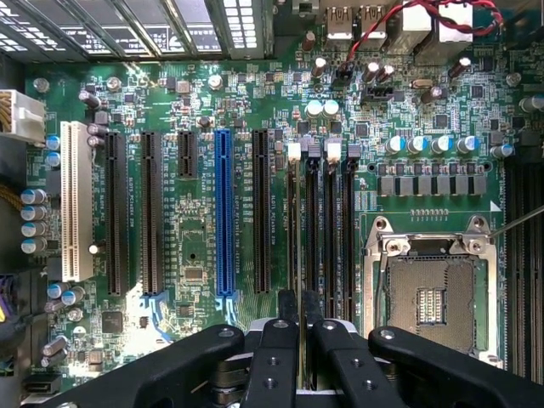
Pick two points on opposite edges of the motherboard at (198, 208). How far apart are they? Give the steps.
True span ≈ 27.0 cm
Edge pixels: (27, 217), (504, 193)
Span in pixels = √((504 − 27)² + (217 − 193)²) = 478 px
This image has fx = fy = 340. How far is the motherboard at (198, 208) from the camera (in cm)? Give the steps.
Depth = focal length × true span ÷ span in pixels = 340 × 27.0 ÷ 478 = 19.2 cm
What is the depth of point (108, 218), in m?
0.186
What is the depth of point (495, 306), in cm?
19.1
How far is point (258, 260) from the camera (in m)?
0.187
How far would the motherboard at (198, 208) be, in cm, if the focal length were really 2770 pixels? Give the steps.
Depth = focal length × true span ÷ span in pixels = 2770 × 27.0 ÷ 478 = 156.5 cm
